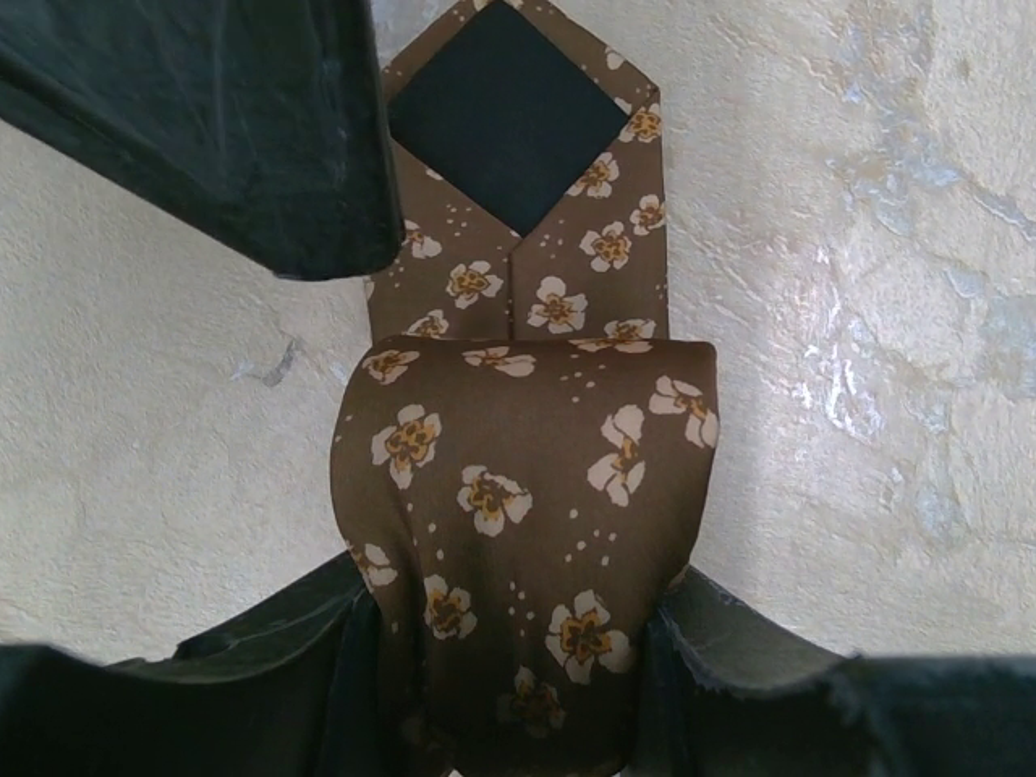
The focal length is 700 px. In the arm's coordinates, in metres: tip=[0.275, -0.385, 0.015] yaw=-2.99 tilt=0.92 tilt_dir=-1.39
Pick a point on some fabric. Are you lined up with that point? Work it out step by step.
Fabric: at (543, 271)
Spot straight below the gripper: (524, 506)
Gap right in the image: about 0.003 m
Gap up in the image: about 0.050 m
Image right, in the arm's axes = (cos(yaw), sin(yaw)) = (cos(-2.99), sin(-2.99)) = (-0.989, -0.151)
Image up, in the arm's axes = (-sin(yaw), cos(yaw)) = (0.151, -0.989)
Move = gap right * image right + gap up * image up = 0.003 * (-0.989, -0.151) + 0.050 * (0.151, -0.989) = (0.005, -0.050) m
Target = tip + move = (0.275, -0.385) + (0.005, -0.050) = (0.280, -0.435) m
Distance to move = sqrt(0.005^2 + (-0.050)^2) = 0.050 m
Lined up (within 0.02 m)? 0.050 >= 0.02, so no
